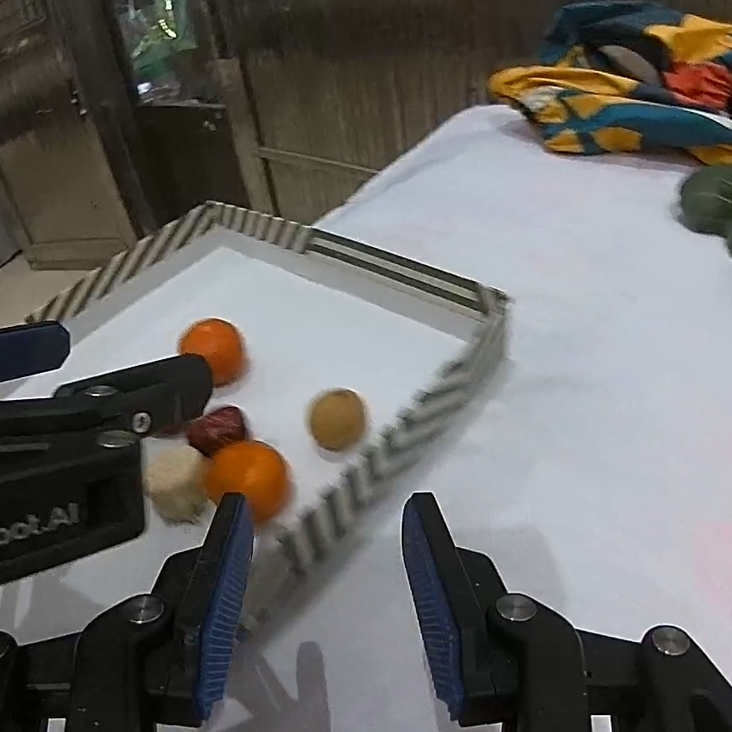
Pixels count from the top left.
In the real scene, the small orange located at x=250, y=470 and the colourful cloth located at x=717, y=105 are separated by fifty-four centimetres, point to point.
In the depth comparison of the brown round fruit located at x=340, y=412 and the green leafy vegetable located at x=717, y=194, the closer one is the brown round fruit.
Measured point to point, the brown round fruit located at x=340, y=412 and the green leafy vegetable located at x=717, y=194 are thirty-three centimetres apart.
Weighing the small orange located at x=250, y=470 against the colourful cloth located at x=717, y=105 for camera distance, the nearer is the small orange.
